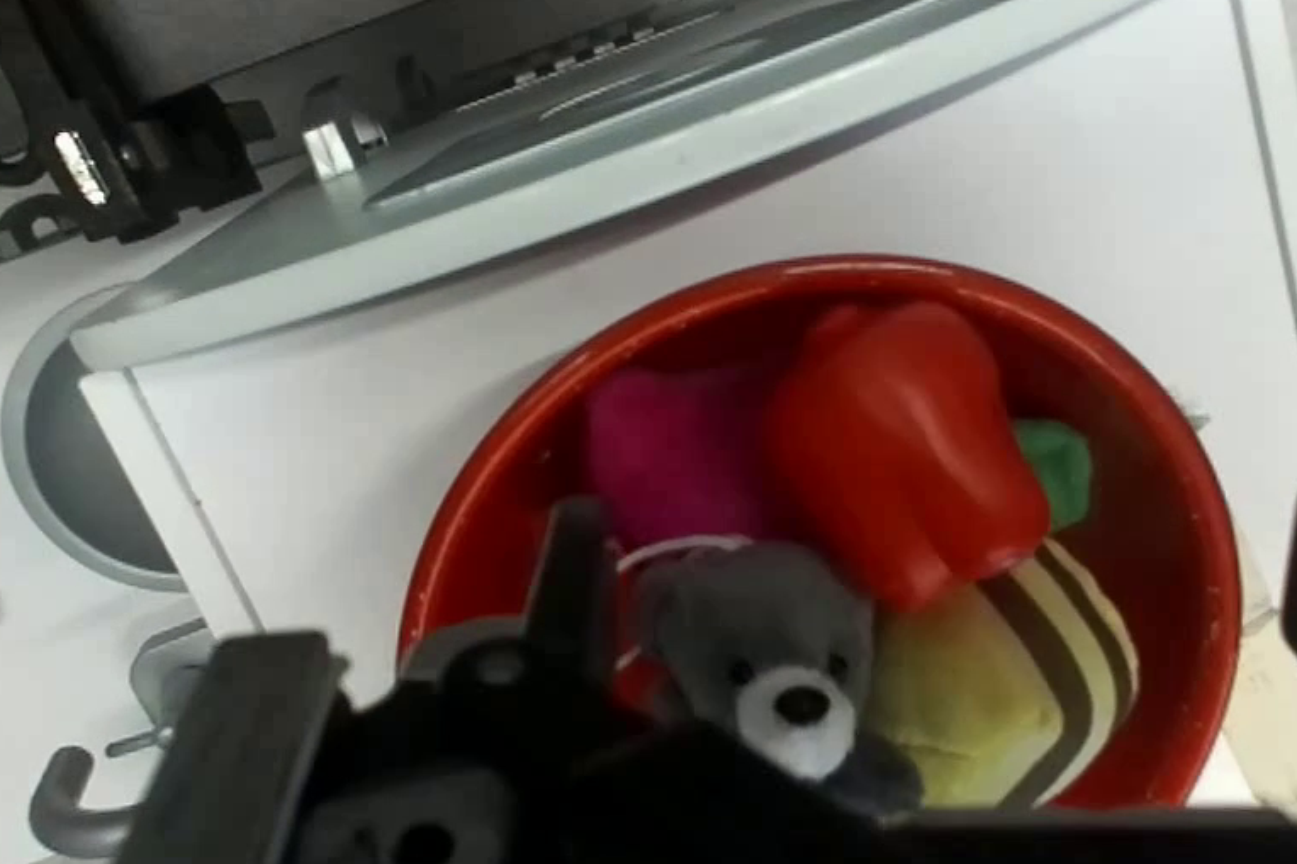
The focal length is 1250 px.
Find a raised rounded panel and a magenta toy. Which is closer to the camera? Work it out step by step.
Raised rounded panel: at (735, 140), depth ≈ 20.4 cm
Magenta toy: at (676, 450), depth ≈ 22.5 cm
Depths: 20.4 < 22.5
Closer to the camera: raised rounded panel
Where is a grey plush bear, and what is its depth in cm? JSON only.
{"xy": [761, 647], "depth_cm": 20.3}
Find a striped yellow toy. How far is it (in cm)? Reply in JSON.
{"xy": [999, 683], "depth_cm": 21.3}
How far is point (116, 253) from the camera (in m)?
0.60
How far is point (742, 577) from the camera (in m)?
0.21
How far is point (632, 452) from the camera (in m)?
0.23
